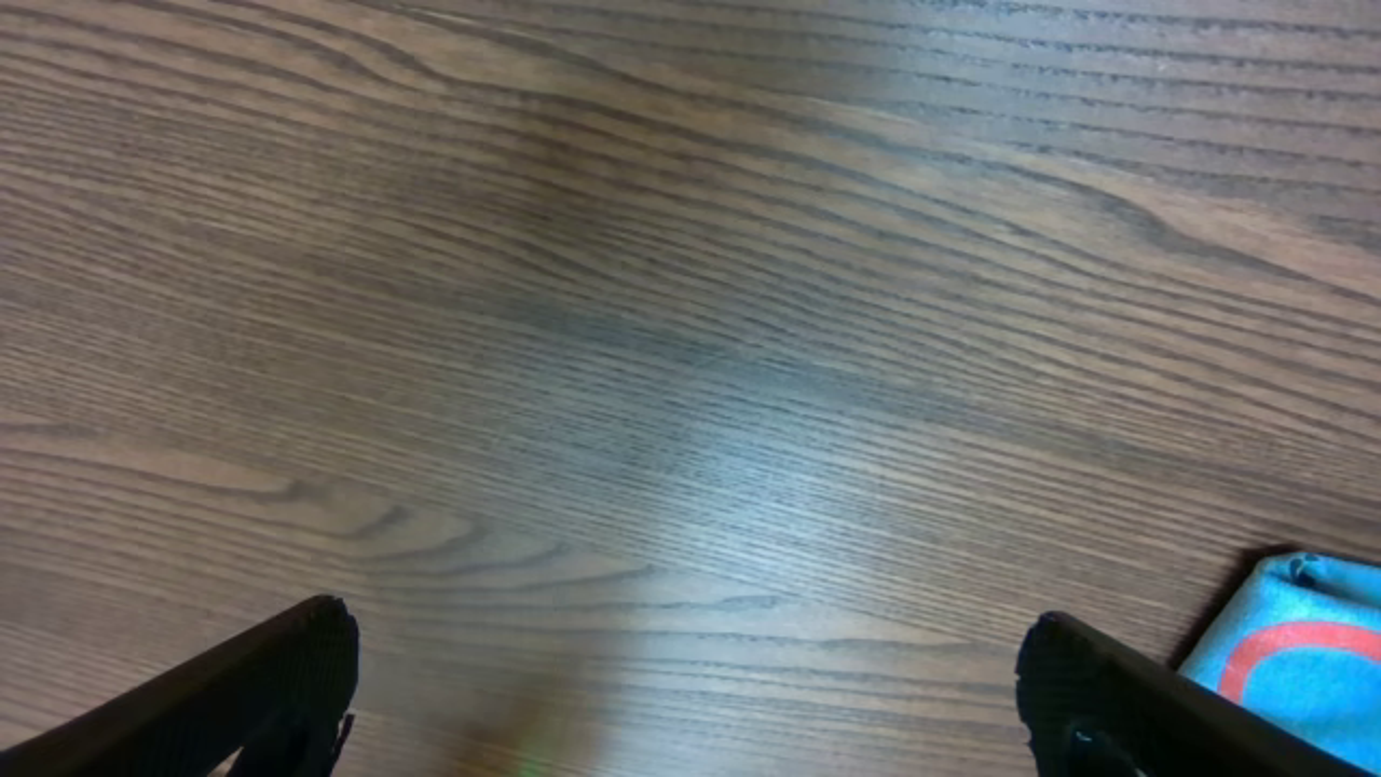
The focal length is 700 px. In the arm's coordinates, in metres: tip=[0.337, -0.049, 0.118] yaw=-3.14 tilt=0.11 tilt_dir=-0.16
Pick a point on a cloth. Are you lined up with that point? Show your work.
Cloth: pixel (1287, 650)
Where the gripper would land: (737, 324)
Offset right in the image ≈ 0.188 m
Offset up in the image ≈ -0.104 m
Image right, in the arm's axes = (cos(yaw), sin(yaw)) = (cos(-3.14), sin(-3.14)) = (-1.000, -0.002)
Image up, in the arm's axes = (-sin(yaw), cos(yaw)) = (0.002, -1.000)
Move = offset right * image right + offset up * image up = 0.188 * (-1.000, -0.002) + (-0.104) * (0.002, -1.000) = (-0.188, 0.104) m
New position = tip + move = (0.337, -0.049) + (-0.188, 0.104) = (0.149, 0.055) m
Distance to move = sqrt((-0.188)^2 + 0.104^2) = 0.215 m
Lined up (within 0.02 m)? 0.215 >= 0.02, so no
